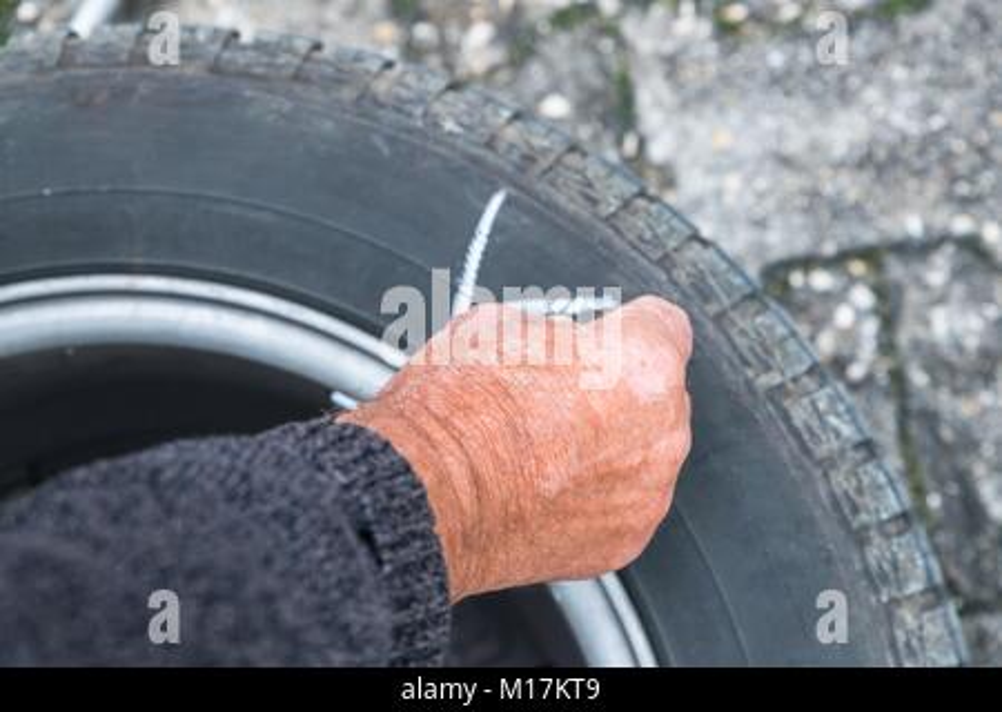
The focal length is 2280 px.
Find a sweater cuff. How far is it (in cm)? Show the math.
Location: (390, 532)
Endpoints: (346, 423), (444, 659)
Apparent span = √((444 − 346)² + (659 − 423)²) = 256 px
Actual span ≈ 8.8 cm
Depth = focal length × actual span / apparent span = 2280 × 8.8 / 256 = 78.4 cm
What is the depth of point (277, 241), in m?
0.978
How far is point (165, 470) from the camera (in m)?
0.731
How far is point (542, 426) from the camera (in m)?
0.931
